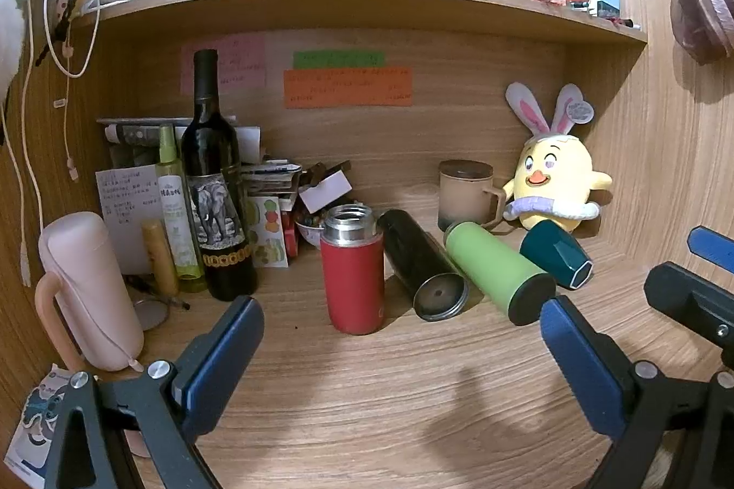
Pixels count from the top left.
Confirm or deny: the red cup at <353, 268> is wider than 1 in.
yes

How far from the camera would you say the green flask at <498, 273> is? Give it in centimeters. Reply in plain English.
From the viewpoint of this photo, the green flask at <498, 273> is 35.1 cm away.

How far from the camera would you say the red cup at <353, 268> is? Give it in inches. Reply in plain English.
From where the picture was taken, the red cup at <353, 268> is about 11.8 in away.

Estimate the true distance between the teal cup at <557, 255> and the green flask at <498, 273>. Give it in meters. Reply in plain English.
The straight-line distance between the teal cup at <557, 255> and the green flask at <498, 273> is 0.105 m.

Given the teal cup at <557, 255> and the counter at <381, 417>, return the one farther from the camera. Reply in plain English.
Of the teal cup at <557, 255> and the counter at <381, 417>, the one farther from the camera is the teal cup.

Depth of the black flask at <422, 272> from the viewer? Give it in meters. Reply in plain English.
The black flask at <422, 272> sits 0.349 m from the camera.

